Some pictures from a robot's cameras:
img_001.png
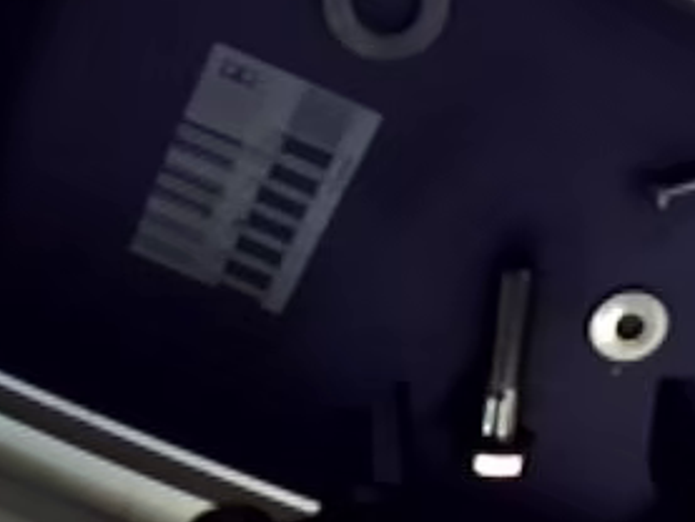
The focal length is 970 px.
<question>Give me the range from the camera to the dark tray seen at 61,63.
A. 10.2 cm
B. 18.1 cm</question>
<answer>B.</answer>
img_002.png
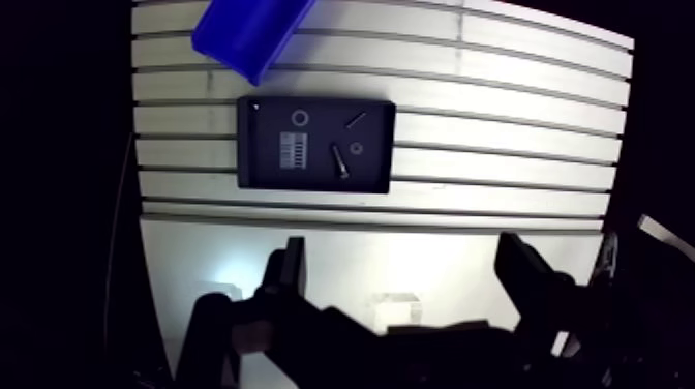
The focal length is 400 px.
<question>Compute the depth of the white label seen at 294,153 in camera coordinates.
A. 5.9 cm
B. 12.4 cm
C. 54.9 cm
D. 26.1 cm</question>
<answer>C.</answer>
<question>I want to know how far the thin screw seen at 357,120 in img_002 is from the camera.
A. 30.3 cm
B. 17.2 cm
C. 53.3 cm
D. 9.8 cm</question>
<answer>C.</answer>
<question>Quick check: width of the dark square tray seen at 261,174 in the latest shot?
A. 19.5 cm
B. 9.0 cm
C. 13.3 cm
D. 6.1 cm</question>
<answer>C.</answer>
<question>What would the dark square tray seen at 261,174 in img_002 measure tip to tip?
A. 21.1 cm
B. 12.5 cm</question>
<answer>A.</answer>
